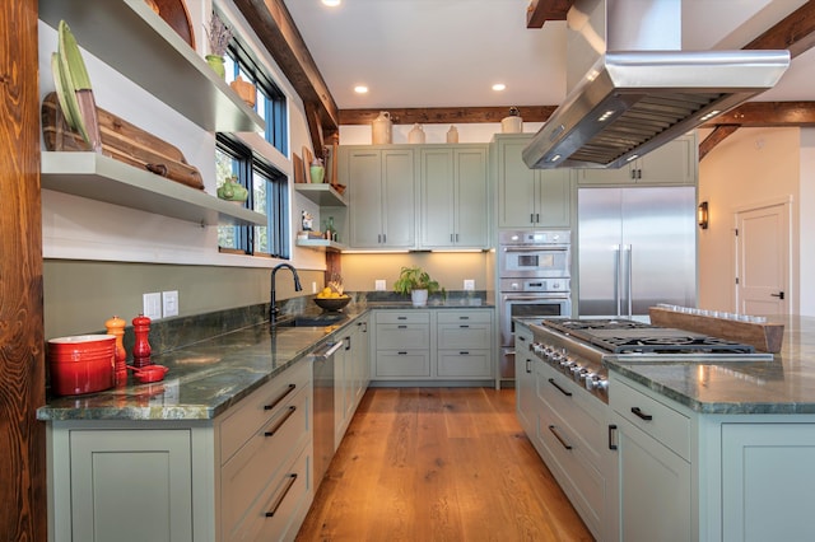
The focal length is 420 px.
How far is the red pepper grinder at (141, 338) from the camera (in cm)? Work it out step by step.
Endpoints: (141, 314), (141, 367)
True span: about 17.1 cm
Apparent span = 367 - 314 = 53 px
Depth = focal length * true span / apparent span = 420 * 17.1 / 53 = 135.5 cm
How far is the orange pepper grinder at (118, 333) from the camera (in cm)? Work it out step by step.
Endpoints: (116, 315), (118, 387)
True span: about 22.0 cm
Apparent span = sqrt((118 - 116)^2 + (387 - 315)^2) = 72 px
Depth = focal length * true span / apparent span = 420 * 22.0 / 72 = 128.3 cm
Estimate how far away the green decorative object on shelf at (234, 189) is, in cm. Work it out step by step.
Endpoints: (216, 191), (248, 191)
True span: about 14.8 cm
Apparent span = 248 - 216 = 32 px
Depth = focal length * true span / apparent span = 420 * 14.8 / 32 = 194.2 cm
